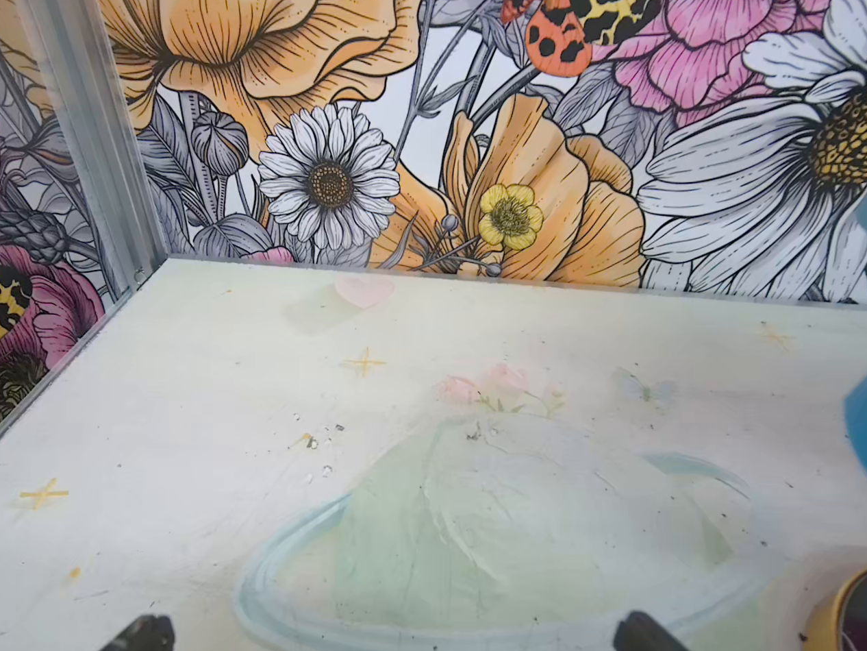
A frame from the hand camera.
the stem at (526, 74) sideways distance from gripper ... Right 10.9cm
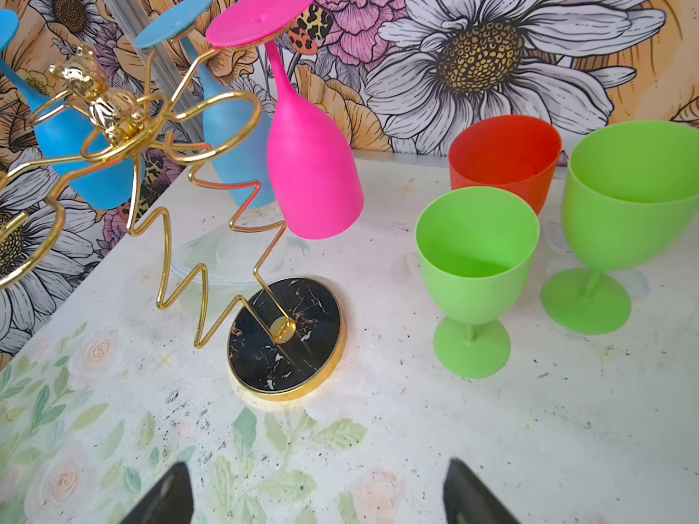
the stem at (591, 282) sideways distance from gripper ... Right 27.2cm
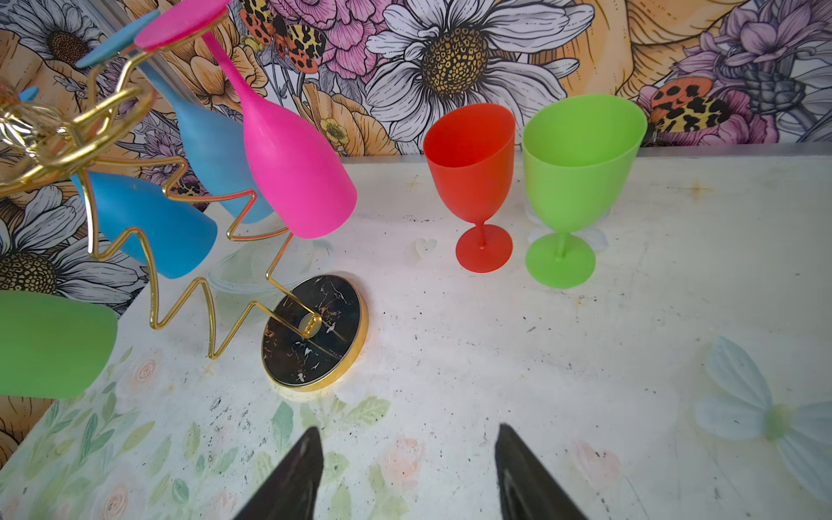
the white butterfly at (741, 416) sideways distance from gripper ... Right 27.7cm
